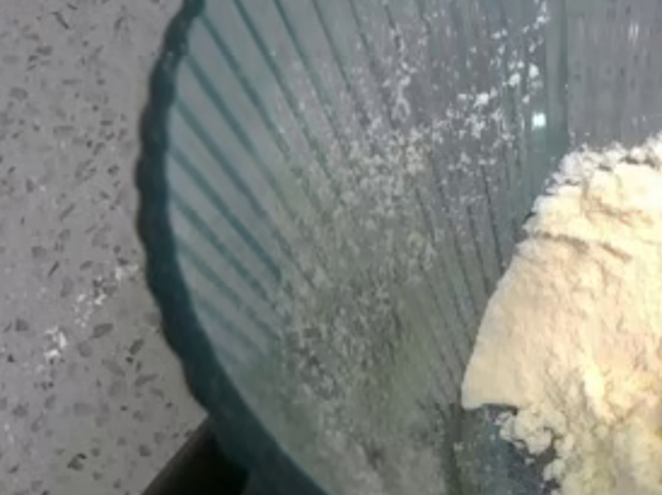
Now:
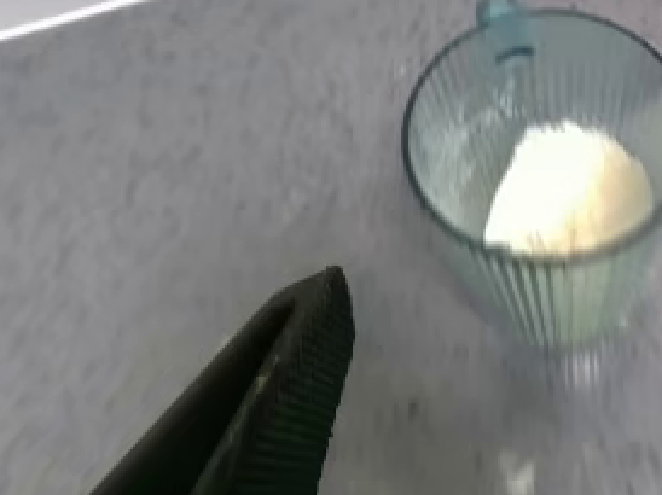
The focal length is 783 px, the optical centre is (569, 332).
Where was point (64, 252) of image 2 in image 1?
out of view
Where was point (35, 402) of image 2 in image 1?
out of view
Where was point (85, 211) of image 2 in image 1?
out of view
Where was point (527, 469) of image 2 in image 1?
out of view
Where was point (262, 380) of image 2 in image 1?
on the gripper
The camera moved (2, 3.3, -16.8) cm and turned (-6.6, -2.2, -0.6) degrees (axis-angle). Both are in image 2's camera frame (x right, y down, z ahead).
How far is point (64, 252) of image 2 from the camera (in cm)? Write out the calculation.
Same point in image 1: out of view, so can't triangulate
Estimated depth ~ 33.0 cm
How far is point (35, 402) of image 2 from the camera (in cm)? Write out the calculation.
Same point in image 1: out of view, so can't triangulate
Estimated depth ~ 31.0 cm
